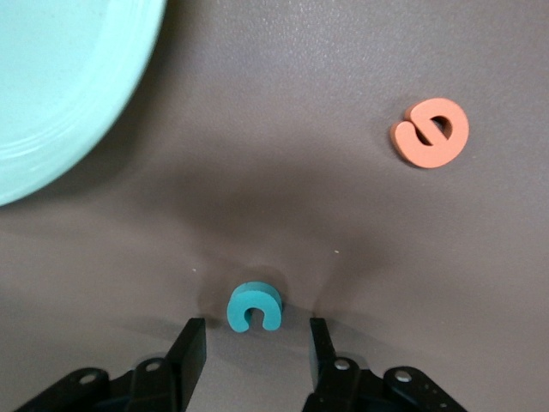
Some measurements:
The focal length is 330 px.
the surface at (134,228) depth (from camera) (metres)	0.15
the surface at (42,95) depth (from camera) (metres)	0.13
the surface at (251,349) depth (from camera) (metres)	0.16
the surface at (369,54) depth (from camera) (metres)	0.12
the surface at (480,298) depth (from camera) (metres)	0.15
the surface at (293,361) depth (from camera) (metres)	0.16
